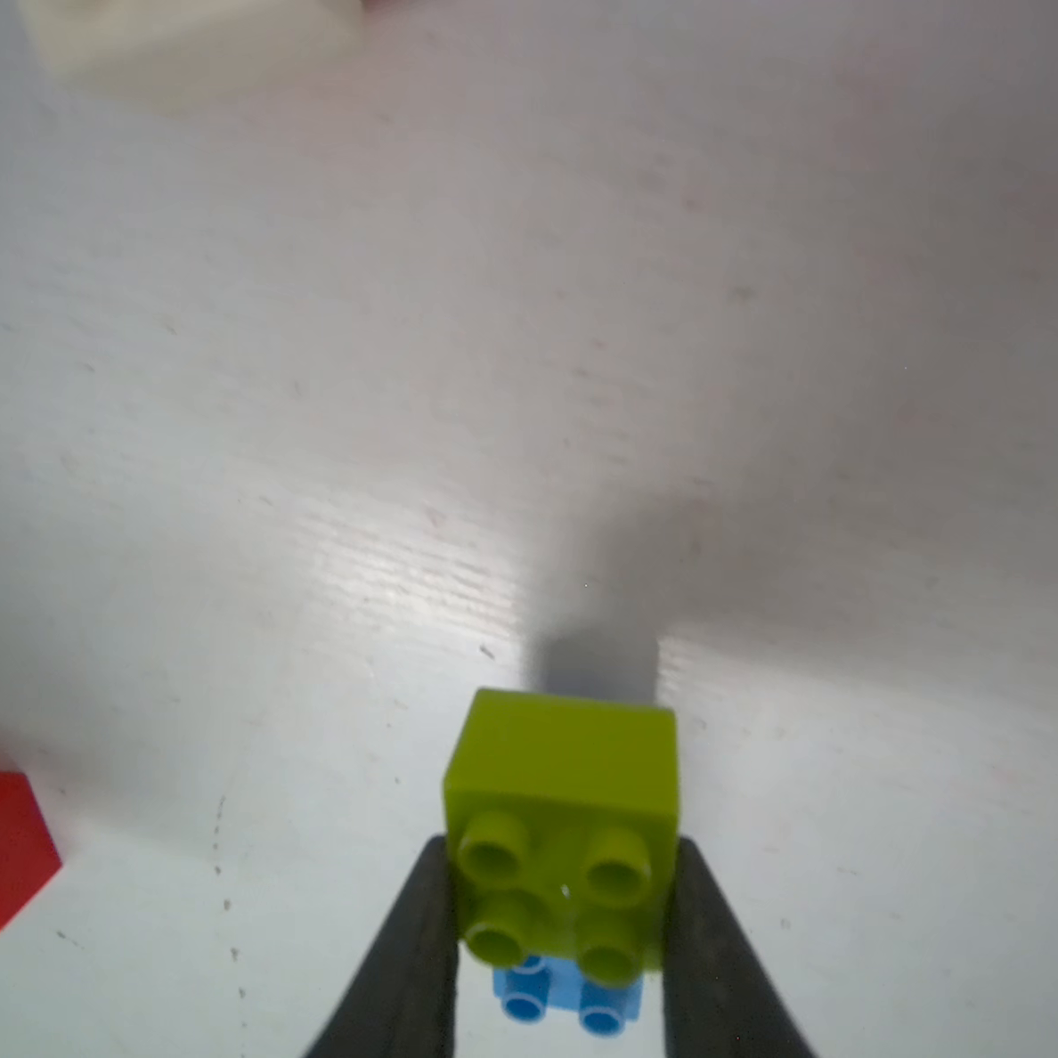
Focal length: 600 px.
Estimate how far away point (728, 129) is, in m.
0.091
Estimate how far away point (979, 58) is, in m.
0.086
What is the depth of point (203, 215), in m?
0.101
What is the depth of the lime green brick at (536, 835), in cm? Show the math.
True span ≈ 3.1 cm
Opposite edges: (447, 826), (675, 851)
Span in the image = sqrt((675 - 447)^2 + (851 - 826)^2) = 229 px
Distance = focal length * true span / span in the image = 600 * 3.1 / 229 = 8.1 cm
